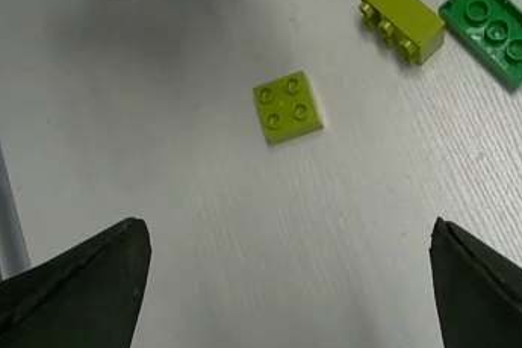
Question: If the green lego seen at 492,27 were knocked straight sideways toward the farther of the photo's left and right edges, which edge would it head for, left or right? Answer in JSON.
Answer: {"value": "left"}

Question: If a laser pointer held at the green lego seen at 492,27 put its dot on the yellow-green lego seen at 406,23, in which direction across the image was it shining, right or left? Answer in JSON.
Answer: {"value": "left"}

